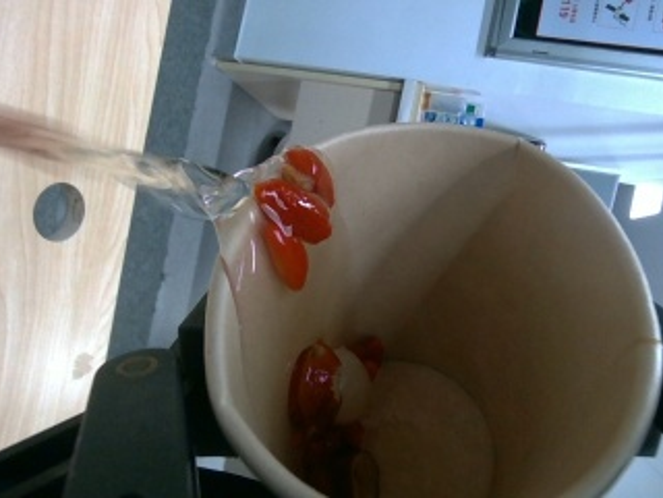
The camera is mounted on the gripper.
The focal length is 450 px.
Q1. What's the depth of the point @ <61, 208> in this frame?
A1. 0.39 m

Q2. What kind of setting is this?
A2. Indoors, near a light wood surface

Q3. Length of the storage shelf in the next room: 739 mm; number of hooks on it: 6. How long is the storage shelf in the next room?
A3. The storage shelf in the next room is 739 mm long.

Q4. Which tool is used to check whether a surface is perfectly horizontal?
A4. A spirit level

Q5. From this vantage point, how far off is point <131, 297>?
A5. 1.44 m

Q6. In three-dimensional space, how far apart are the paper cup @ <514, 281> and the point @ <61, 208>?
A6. 0.39 m

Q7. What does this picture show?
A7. A close view into a pale paper cup with shiny red pieces, some in clear plastic at the rim and others lower down inside, with a light wood surface and a room behind it.

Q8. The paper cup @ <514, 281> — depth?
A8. 0.11 m

